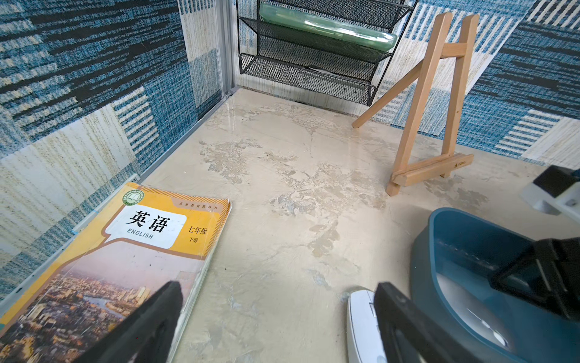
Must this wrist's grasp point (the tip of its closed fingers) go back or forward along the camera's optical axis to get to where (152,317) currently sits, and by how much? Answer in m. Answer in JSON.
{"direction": "back", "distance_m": 0.022}

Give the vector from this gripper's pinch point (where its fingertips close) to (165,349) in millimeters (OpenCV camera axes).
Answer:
(-46, 15, -13)

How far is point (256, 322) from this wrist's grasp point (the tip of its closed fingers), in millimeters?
174

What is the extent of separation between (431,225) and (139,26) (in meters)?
0.524

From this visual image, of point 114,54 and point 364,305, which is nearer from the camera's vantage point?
point 364,305

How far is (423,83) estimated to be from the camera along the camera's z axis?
0.318m

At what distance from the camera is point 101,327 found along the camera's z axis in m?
0.203

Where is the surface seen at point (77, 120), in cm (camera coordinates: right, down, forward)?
(-28.3, -7.3, 28.3)

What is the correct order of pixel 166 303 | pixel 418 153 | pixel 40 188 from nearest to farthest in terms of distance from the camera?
1. pixel 166 303
2. pixel 40 188
3. pixel 418 153

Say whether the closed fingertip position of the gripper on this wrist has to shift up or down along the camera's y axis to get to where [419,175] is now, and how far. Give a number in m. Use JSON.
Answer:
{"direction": "up", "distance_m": 0.052}

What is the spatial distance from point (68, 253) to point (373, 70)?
64.2 centimetres

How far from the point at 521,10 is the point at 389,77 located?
233 millimetres

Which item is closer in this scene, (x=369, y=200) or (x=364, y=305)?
(x=364, y=305)

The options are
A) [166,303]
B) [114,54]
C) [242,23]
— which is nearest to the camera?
[166,303]

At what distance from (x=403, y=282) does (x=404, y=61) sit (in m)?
0.468

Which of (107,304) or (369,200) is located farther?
(369,200)

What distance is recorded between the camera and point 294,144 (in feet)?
1.488

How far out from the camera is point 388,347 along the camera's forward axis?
0.086 meters

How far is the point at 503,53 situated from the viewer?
43.1 centimetres

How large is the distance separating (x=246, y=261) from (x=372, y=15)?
52.0 cm

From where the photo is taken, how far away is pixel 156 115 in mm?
409

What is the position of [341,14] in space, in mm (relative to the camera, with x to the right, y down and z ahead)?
(136, -336, 451)

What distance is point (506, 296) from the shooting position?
27.6 cm

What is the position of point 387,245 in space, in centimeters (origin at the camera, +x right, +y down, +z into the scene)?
(16.5, 10.0, 31.1)

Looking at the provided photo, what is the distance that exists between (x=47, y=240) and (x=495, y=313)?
61.1 cm

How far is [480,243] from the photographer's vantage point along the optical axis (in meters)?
0.291

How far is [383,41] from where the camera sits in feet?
1.223
